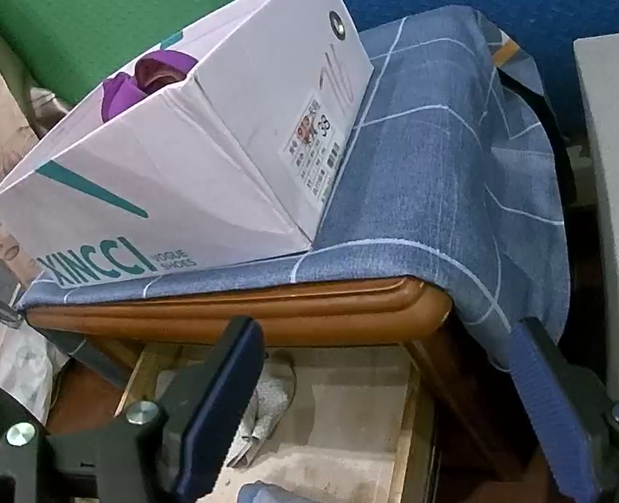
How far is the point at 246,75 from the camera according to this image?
0.728ft

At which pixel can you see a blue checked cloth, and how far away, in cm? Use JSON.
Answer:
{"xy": [436, 163], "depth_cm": 25.1}

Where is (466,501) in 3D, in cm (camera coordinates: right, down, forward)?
(19.5, 34.6, 52.0)

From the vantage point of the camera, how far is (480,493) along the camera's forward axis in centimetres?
51.8

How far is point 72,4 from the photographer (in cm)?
67.4

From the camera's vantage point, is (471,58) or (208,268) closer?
(208,268)

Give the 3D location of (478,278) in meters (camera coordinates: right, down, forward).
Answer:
(0.086, 0.015, 0.220)

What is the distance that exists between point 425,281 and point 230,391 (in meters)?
0.132

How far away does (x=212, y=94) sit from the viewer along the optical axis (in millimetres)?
198

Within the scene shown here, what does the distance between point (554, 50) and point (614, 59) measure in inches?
7.80

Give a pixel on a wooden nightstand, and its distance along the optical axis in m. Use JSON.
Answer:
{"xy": [331, 318], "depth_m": 0.224}

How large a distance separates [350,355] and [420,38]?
1.090 ft

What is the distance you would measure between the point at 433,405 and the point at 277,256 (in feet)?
0.614

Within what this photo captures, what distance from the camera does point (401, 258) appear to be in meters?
0.209

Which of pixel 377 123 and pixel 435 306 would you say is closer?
pixel 435 306

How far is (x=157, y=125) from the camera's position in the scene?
206 millimetres

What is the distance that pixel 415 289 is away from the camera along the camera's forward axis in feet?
0.670

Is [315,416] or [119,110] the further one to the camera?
[315,416]

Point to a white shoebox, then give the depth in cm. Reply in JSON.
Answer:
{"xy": [186, 192], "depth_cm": 23.5}

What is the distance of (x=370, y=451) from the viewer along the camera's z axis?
387mm
